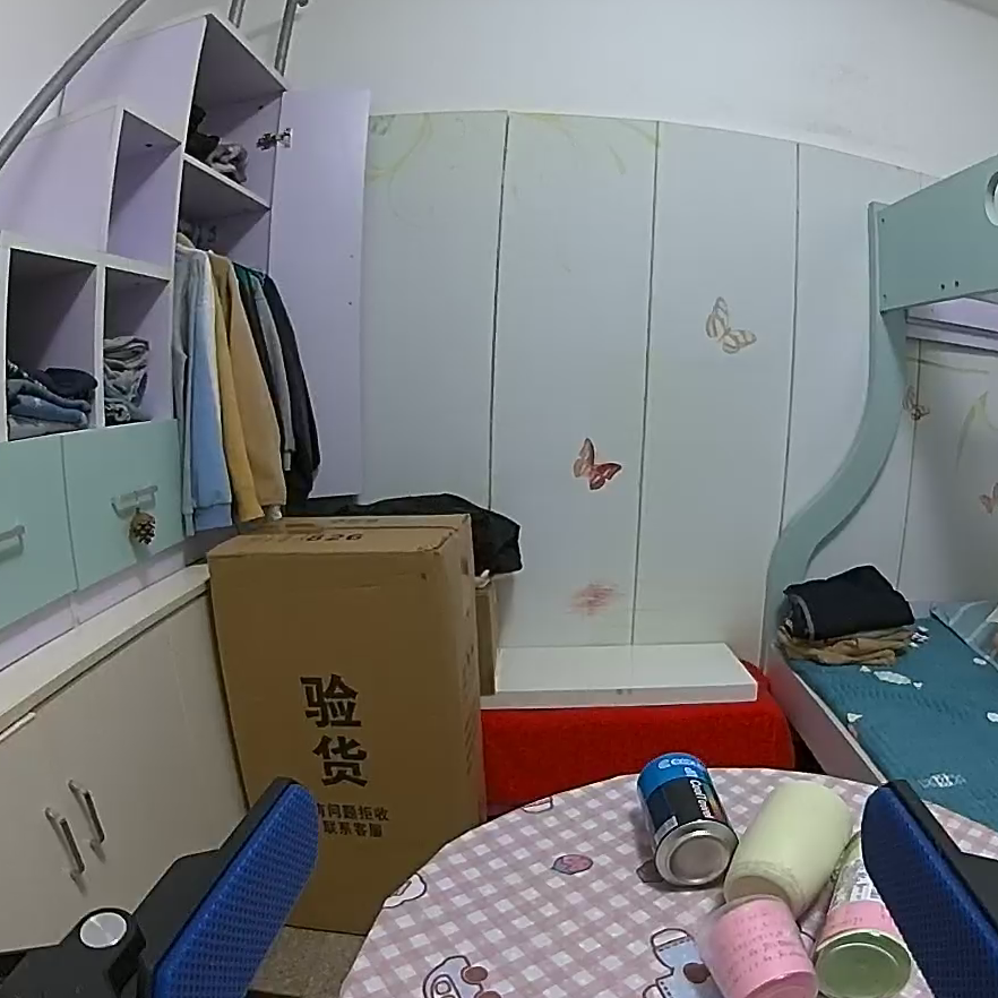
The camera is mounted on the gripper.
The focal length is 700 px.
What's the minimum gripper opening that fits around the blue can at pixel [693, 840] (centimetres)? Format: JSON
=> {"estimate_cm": 5.6}
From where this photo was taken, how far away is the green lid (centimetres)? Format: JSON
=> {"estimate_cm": 36.0}
